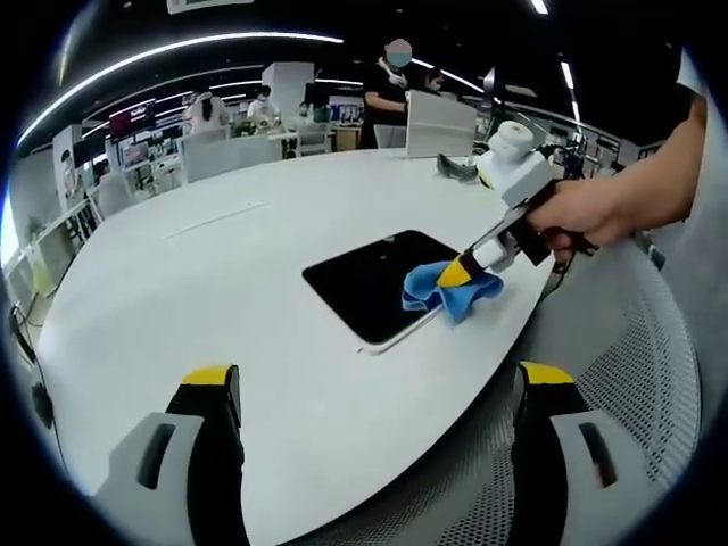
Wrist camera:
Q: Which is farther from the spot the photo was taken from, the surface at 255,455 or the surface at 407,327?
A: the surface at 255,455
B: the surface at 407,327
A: B
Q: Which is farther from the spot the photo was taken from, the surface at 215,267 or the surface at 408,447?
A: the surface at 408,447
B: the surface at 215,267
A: B
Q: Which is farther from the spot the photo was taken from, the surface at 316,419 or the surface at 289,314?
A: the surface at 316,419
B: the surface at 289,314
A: B
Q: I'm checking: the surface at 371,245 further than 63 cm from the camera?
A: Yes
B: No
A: B
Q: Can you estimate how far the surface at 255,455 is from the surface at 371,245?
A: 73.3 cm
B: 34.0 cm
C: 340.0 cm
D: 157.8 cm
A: B
